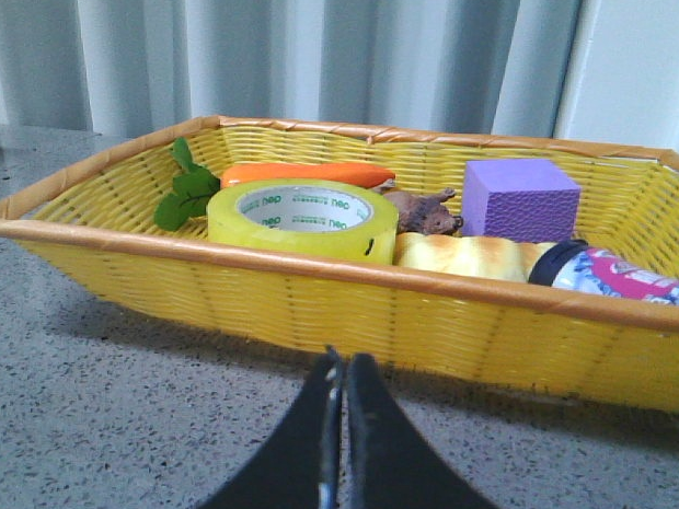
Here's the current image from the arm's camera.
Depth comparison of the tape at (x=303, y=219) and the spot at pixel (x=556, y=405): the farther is the tape at (x=303, y=219).
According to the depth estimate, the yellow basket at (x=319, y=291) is 22.2 cm from the camera.
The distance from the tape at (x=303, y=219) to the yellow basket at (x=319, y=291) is 14.4 cm.
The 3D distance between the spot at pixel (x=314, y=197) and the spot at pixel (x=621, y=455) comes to 22.3 cm.
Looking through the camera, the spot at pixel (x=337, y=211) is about 35.0 cm away.
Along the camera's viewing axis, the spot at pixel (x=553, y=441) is 22.6 cm out.
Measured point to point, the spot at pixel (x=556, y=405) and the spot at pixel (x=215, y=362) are 16.1 cm apart.
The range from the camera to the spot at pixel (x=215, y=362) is 26.3 cm.
